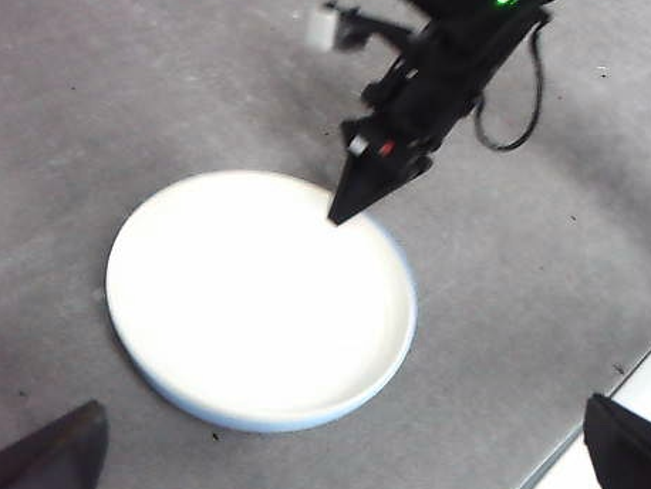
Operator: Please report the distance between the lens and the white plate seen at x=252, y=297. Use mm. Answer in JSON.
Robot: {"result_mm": 464}
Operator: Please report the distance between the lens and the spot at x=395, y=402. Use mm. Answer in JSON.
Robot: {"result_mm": 454}
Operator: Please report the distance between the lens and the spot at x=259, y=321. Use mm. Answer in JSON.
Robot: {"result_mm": 454}
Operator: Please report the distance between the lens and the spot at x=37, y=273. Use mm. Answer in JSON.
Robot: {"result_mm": 469}
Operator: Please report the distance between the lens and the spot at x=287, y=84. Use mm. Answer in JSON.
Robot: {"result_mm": 656}
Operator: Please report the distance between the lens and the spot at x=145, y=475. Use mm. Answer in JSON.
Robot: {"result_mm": 395}
